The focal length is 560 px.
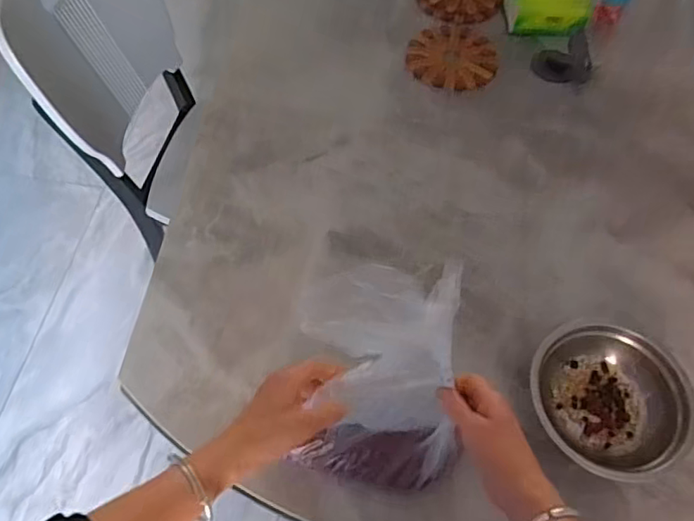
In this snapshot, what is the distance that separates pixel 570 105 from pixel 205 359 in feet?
2.31

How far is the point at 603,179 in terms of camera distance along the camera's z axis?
0.84 meters

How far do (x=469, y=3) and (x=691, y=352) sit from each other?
0.71m

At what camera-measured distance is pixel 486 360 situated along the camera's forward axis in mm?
718

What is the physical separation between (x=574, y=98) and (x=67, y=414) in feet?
4.39

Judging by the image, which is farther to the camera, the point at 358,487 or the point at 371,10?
the point at 371,10

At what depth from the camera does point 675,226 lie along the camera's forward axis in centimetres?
79.4

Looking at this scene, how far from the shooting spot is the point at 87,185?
1733mm

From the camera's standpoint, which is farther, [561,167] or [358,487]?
[561,167]

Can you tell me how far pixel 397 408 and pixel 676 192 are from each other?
56.9cm

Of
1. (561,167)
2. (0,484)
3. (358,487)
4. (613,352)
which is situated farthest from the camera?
(0,484)

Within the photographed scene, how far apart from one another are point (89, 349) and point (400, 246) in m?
1.04

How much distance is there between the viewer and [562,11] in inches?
38.28

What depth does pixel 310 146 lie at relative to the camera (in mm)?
884

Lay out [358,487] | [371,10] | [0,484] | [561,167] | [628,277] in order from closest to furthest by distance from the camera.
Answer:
[358,487]
[628,277]
[561,167]
[371,10]
[0,484]

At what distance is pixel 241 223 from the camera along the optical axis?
0.80 m

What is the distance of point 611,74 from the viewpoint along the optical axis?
3.148 ft

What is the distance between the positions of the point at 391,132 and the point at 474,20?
0.30 metres

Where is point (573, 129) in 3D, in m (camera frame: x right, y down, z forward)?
(0.365, -0.210, 0.893)

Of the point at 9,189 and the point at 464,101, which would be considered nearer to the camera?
the point at 464,101

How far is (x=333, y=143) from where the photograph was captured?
893 mm

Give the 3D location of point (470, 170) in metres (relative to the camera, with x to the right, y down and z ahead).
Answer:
(0.192, -0.140, 0.862)

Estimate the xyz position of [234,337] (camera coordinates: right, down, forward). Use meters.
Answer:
(-0.146, 0.100, 0.721)
